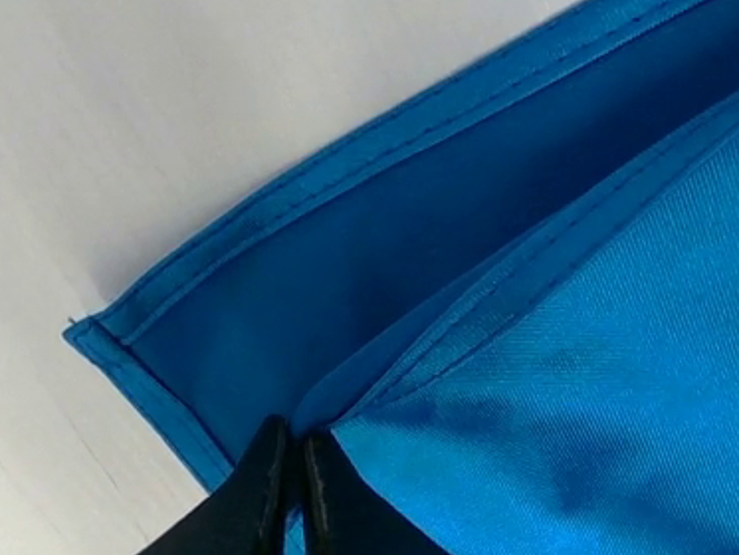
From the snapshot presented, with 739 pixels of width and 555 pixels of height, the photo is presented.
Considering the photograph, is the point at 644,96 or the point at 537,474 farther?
the point at 537,474

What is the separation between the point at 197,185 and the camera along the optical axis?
0.455ft

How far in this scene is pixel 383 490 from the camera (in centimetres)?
17.4

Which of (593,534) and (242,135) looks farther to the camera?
(593,534)

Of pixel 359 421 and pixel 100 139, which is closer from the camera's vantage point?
pixel 100 139

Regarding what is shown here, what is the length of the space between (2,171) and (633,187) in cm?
11.7

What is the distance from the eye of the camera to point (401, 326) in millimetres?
161

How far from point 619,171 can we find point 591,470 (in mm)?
65

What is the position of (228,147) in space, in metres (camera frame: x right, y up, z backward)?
(-0.024, 0.022, -0.135)

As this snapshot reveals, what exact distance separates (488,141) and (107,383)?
0.299 feet

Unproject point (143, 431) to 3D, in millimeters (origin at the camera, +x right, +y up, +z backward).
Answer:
(-49, -33, -163)

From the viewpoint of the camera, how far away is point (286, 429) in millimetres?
141

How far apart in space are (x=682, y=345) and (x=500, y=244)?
42mm

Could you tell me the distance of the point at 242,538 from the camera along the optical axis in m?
0.09

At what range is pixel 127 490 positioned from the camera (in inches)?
6.64

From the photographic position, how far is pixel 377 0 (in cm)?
12.3

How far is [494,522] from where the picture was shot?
7.00 inches

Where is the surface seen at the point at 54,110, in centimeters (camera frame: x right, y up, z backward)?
(-5.6, 3.0, -13.7)

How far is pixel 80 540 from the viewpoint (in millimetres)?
177

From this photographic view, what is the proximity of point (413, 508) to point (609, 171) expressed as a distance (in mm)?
84

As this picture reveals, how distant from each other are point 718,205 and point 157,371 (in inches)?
4.49
